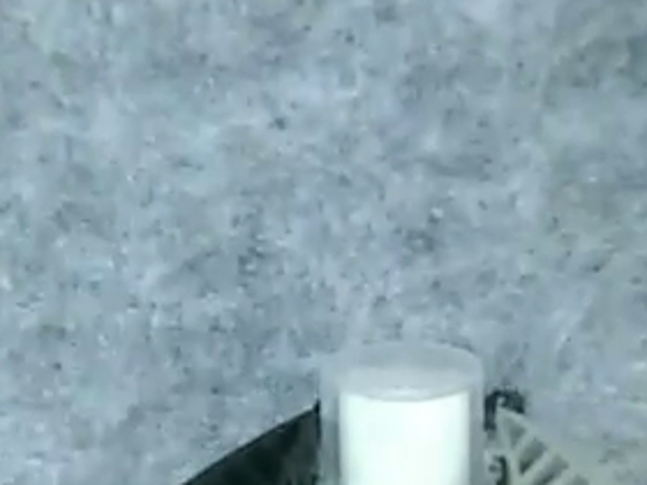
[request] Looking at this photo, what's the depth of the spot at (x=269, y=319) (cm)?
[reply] 12
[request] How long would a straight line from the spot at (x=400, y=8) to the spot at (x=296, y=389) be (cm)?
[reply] 5
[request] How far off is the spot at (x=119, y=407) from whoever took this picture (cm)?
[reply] 13
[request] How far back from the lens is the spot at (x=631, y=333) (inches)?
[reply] 5
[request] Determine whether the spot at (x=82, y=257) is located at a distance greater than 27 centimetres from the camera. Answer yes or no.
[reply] no
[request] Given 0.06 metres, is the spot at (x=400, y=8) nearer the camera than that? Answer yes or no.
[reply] no
